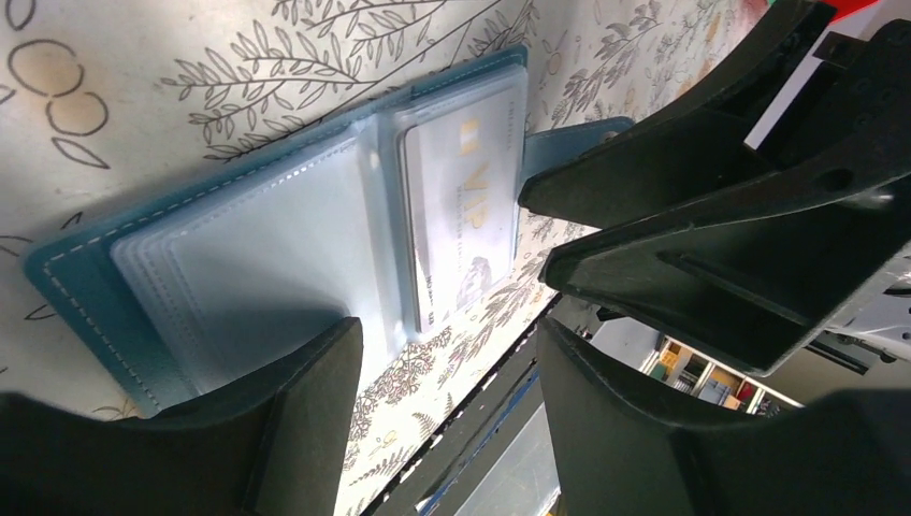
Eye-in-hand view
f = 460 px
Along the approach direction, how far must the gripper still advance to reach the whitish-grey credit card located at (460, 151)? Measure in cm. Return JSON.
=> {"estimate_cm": 4.1}
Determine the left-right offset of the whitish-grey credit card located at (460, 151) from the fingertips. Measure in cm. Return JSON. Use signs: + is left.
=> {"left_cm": -0.3}
